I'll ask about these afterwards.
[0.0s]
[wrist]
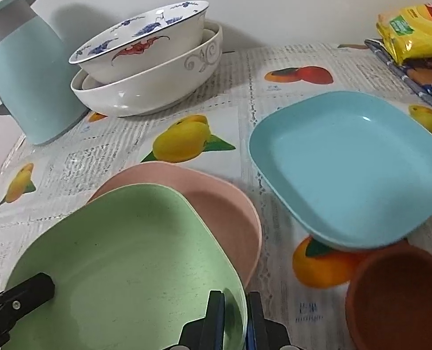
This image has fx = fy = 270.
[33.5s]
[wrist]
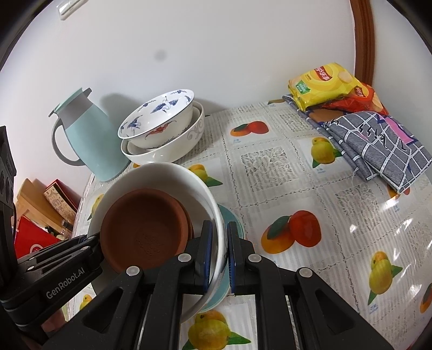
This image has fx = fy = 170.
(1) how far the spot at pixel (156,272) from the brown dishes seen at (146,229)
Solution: 6.1 centimetres
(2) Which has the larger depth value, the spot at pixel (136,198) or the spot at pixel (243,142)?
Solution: The spot at pixel (243,142)
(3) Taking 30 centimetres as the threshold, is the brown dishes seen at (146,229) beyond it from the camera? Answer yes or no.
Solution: No
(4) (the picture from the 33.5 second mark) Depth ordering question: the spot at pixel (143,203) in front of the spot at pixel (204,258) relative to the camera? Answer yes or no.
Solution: No
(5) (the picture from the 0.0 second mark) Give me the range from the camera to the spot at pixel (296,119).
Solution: 22.4 centimetres
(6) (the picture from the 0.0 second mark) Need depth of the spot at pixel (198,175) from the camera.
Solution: 19.6 centimetres
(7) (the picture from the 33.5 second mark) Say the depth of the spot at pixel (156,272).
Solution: 6.8 centimetres
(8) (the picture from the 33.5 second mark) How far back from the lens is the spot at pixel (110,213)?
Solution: 11.1 centimetres
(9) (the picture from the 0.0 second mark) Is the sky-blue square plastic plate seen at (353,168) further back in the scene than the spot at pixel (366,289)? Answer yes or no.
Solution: Yes
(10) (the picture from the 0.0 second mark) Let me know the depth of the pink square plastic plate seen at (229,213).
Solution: 17.8 centimetres
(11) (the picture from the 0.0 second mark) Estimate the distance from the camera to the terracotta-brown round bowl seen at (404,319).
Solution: 10.6 centimetres
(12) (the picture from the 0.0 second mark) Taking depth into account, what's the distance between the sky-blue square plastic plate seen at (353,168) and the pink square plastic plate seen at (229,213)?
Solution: 10.3 centimetres
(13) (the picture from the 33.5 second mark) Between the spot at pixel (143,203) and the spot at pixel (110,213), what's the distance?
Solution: 3.0 centimetres
